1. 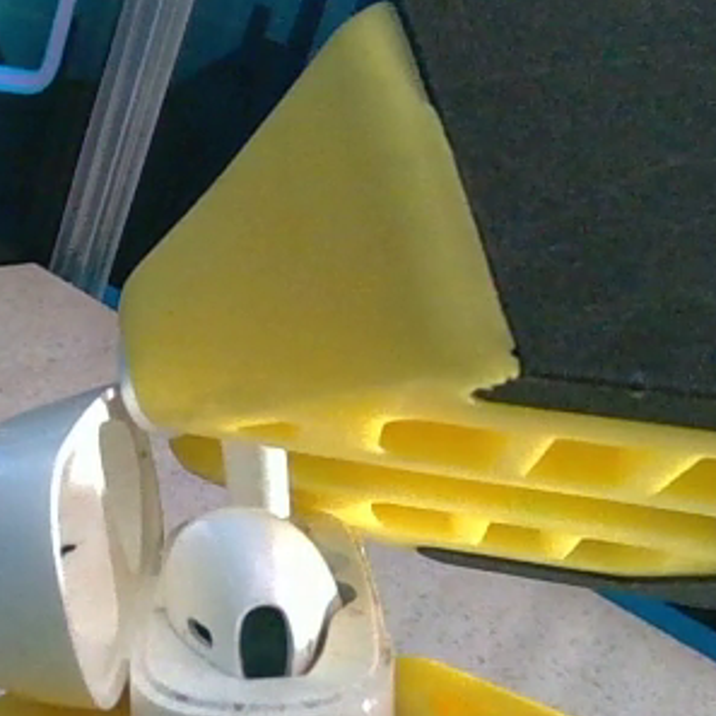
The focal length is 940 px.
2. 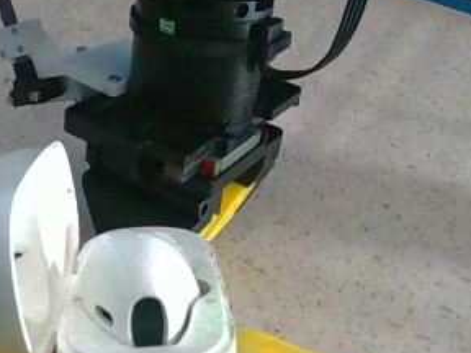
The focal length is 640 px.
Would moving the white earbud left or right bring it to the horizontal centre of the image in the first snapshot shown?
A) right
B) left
A) right

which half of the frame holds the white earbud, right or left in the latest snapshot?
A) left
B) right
A) left

